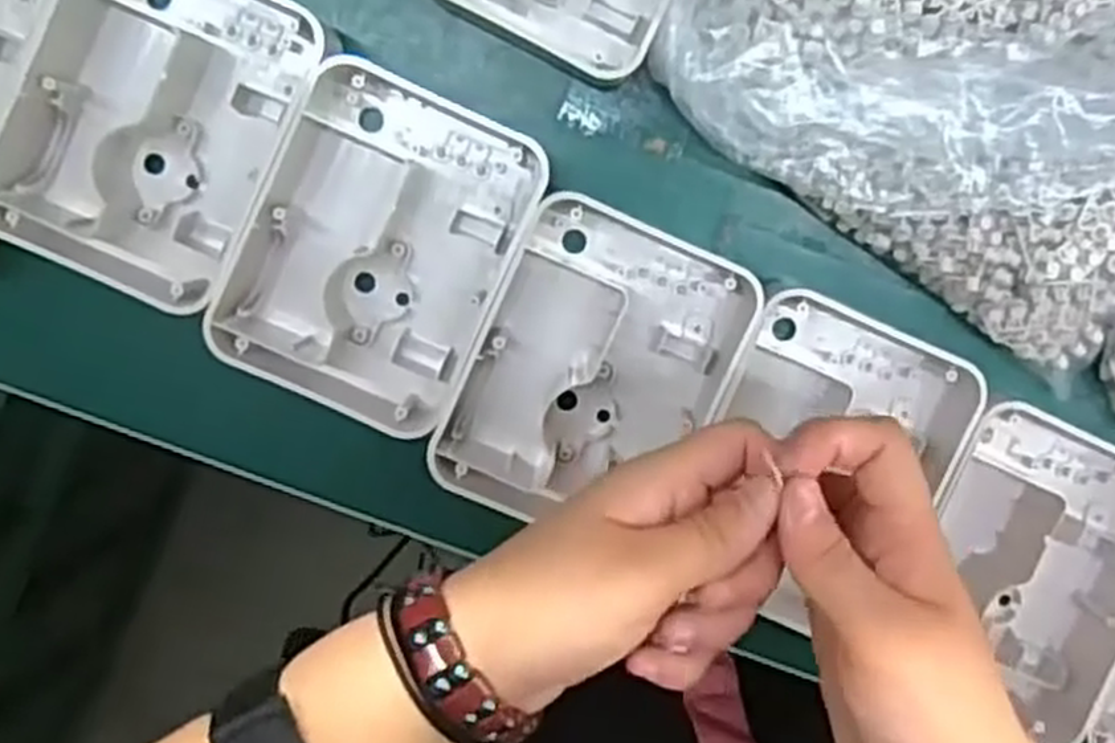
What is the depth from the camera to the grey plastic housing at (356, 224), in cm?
41.3
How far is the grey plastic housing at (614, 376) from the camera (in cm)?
41.9
